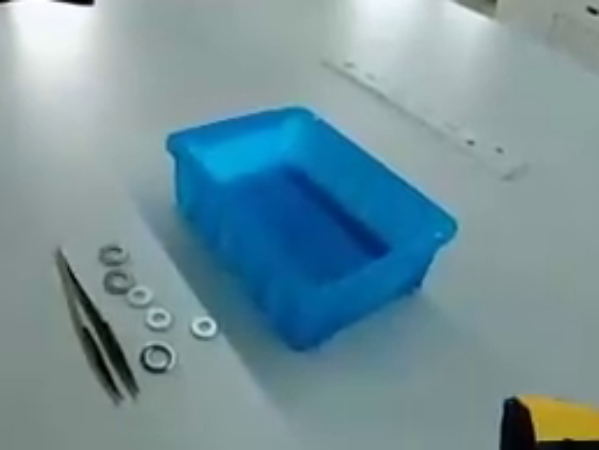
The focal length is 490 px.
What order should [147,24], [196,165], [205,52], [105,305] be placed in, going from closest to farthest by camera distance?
[105,305]
[196,165]
[205,52]
[147,24]

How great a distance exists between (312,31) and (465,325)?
1.768 feet

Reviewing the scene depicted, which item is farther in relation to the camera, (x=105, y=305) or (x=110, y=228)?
(x=110, y=228)

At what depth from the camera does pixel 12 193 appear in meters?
0.325

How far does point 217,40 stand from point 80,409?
0.522 m

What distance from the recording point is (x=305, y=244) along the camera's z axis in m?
0.334

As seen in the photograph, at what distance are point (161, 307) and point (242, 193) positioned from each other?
12.0 cm

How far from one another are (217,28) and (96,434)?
584mm

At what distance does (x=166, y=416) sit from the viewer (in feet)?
0.736

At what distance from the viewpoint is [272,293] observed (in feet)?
0.870

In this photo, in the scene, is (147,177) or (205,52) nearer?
(147,177)

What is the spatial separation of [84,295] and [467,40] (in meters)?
0.776

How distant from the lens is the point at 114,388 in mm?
229

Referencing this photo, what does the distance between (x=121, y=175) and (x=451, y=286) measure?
0.259m

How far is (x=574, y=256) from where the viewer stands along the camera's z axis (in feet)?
1.223

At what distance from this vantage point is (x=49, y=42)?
21.77 inches

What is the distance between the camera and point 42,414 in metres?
0.207

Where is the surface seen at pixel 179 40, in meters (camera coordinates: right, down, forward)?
(-0.155, -0.244, 0.602)

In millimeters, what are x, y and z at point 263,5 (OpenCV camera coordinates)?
(-55, -373, 777)

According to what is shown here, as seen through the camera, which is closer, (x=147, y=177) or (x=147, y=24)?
(x=147, y=177)

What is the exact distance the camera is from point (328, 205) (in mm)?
369

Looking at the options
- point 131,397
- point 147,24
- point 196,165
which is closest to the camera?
point 131,397

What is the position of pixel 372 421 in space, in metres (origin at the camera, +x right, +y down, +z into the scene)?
(0.040, 0.103, 0.242)
